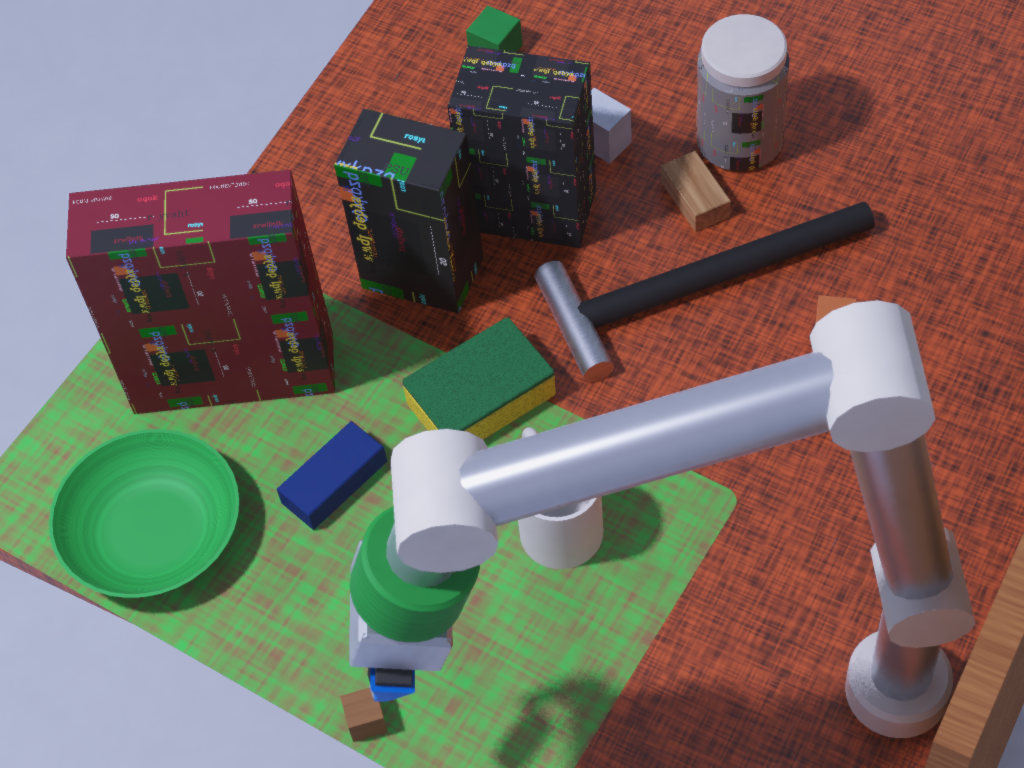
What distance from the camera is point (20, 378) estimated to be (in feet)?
8.80

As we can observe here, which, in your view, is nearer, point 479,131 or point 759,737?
point 759,737

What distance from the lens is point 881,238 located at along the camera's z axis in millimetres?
1669

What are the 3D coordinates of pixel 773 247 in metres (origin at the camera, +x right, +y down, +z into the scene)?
(0.219, -0.114, 1.642)

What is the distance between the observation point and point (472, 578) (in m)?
1.18

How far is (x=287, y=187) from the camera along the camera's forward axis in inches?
57.43

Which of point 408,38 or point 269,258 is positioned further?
point 408,38

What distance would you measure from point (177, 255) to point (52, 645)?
114.9cm

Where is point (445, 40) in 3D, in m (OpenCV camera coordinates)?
(-0.062, -0.319, 1.823)

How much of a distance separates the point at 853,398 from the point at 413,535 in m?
0.25

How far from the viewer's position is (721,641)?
58.23 inches

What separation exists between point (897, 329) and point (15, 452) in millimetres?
830

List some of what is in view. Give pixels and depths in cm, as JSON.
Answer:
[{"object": "block", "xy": [695, 191], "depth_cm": 167.9}]

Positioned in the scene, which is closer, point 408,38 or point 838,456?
point 838,456

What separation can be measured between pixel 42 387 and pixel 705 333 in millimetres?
1316

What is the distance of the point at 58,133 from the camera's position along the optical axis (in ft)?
9.57

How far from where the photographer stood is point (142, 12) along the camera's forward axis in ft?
9.96

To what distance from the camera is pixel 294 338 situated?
1549mm
